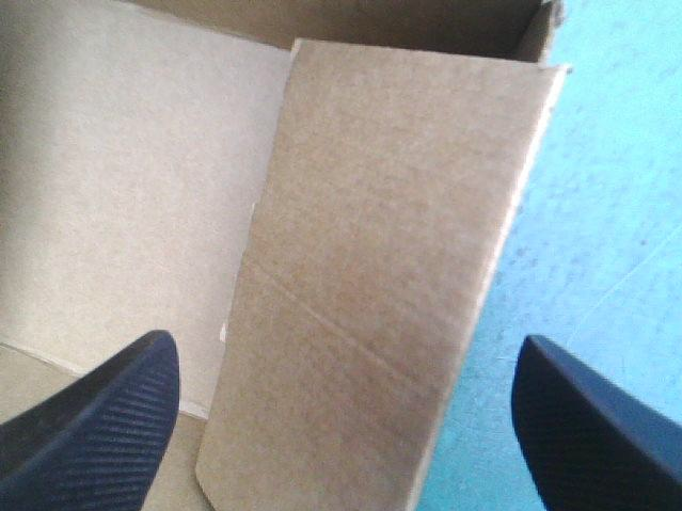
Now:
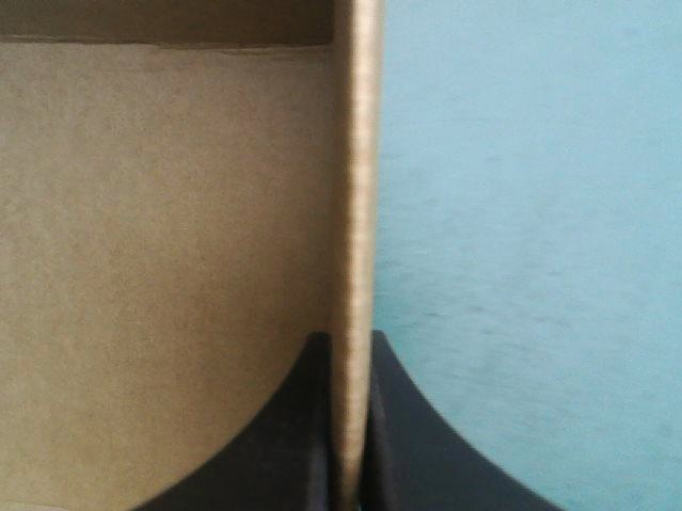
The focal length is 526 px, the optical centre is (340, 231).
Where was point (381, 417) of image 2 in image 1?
on the gripper
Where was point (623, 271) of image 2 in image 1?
out of view
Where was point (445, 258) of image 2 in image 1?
out of view
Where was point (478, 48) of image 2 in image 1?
out of view
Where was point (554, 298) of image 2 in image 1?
out of view
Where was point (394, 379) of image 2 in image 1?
on the gripper
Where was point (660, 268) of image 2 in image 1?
out of view
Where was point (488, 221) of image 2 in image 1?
out of view
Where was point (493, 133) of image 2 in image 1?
out of view
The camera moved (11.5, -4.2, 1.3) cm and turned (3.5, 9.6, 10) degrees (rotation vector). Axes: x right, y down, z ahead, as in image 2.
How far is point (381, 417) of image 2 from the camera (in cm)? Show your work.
In image 1: it moves with the camera, so can't triangulate
Depth ≈ 8.3 cm
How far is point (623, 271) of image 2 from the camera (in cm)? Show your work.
In image 1: out of view, so can't triangulate
Depth ≈ 25.0 cm
